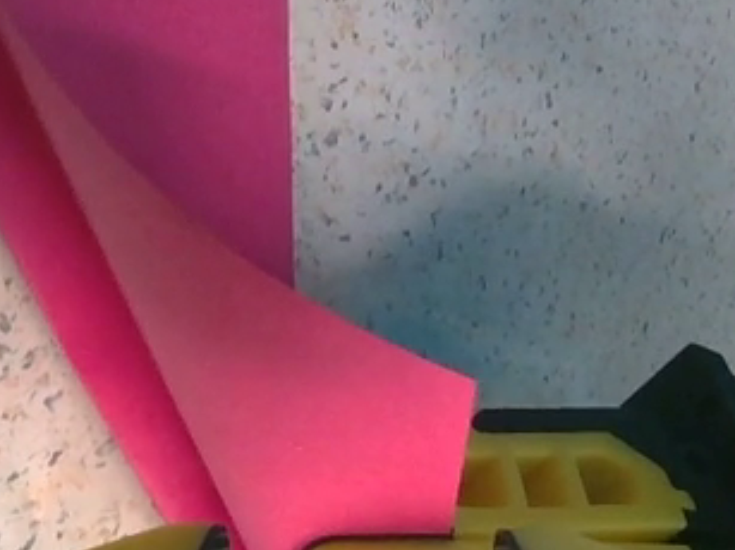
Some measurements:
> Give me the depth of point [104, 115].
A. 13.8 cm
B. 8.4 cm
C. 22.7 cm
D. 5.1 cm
A
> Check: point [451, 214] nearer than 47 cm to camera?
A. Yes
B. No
A
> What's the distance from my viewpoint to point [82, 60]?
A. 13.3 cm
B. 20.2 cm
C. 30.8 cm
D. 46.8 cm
A
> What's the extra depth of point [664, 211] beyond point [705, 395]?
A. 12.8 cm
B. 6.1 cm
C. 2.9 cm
A
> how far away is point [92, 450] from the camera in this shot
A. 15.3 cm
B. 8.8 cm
A
